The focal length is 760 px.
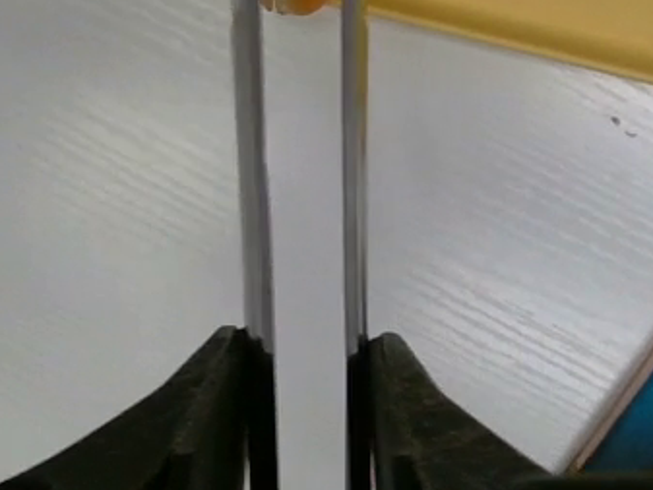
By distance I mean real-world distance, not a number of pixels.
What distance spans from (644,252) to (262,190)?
5.14 inches

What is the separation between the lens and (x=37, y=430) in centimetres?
28.0

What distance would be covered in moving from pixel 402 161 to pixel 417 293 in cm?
4.6

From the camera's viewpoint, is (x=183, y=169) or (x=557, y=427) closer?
(x=183, y=169)

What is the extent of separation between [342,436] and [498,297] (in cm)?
7.8

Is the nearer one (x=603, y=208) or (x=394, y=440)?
(x=394, y=440)

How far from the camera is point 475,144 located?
9.64 inches

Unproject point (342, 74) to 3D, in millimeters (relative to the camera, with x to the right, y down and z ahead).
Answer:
(5, -53, 236)

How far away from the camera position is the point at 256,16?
223mm

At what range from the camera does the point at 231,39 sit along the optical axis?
0.236 metres

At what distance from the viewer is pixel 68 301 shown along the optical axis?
264 millimetres

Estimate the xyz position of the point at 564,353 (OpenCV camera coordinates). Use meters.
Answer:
(0.085, 0.038, 0.266)

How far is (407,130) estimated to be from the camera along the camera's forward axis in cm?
24.4

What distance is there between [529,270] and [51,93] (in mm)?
167

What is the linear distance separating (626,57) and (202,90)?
0.133 metres

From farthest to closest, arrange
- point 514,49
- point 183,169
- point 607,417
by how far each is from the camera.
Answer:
point 607,417 → point 183,169 → point 514,49

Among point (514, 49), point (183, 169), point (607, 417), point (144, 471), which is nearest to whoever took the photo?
point (144, 471)

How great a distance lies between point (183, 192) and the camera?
25.1 centimetres

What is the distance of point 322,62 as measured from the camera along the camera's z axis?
9.37 inches

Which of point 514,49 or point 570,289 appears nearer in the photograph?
point 514,49

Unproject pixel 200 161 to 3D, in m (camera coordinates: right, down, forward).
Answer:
(-0.041, -0.027, 0.248)

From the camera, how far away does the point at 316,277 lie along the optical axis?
260 mm

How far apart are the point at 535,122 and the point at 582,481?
0.221 m
